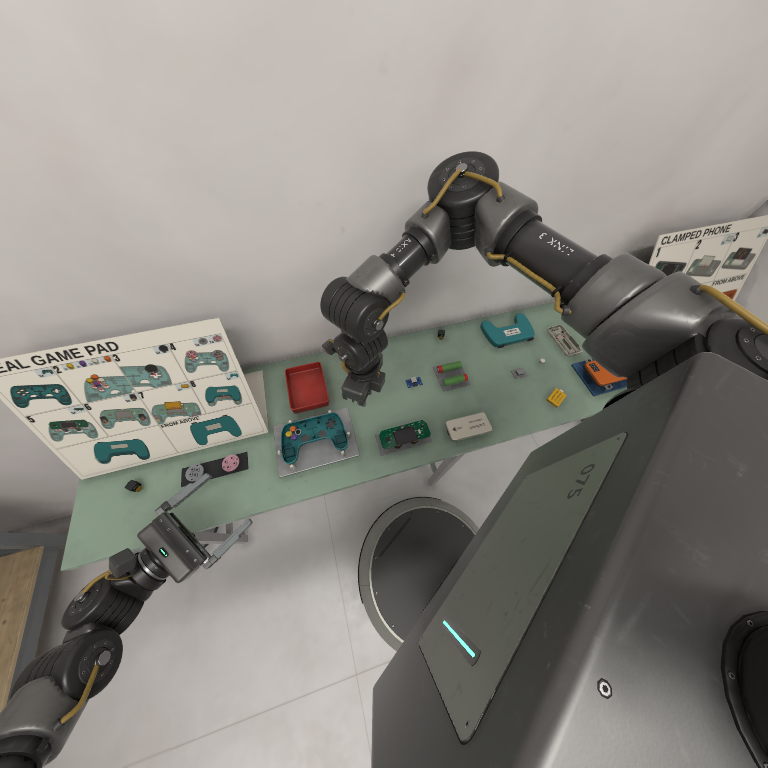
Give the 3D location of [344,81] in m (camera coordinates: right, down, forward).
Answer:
(-0.053, -0.404, 0.384)

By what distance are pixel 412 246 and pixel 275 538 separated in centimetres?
144.6

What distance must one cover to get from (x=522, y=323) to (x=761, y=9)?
2.041ft

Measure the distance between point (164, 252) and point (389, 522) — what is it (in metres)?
1.128

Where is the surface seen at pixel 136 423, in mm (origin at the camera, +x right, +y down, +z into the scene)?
(-541, 86, 629)

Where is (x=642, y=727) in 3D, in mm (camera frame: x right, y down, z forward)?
(100, 133, 112)

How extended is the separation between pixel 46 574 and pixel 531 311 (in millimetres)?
2068

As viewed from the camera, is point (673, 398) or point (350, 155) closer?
point (673, 398)

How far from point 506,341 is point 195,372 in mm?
819

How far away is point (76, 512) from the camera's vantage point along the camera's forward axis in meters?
0.632

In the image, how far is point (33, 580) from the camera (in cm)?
107.2

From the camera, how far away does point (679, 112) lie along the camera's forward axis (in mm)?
550

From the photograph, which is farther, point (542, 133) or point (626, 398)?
point (542, 133)

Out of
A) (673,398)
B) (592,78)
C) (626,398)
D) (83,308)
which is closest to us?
(673,398)

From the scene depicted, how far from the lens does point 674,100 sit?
1.732 feet

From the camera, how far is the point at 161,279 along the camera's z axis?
54.1 cm

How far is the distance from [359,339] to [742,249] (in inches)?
47.22

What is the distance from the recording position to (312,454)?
70.2 centimetres

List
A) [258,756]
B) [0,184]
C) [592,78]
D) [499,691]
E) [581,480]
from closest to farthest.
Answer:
[499,691] → [581,480] → [0,184] → [592,78] → [258,756]

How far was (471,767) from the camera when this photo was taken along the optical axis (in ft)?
0.409

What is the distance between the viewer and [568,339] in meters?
0.902

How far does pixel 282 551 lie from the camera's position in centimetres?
134.5

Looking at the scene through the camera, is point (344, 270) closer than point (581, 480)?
No
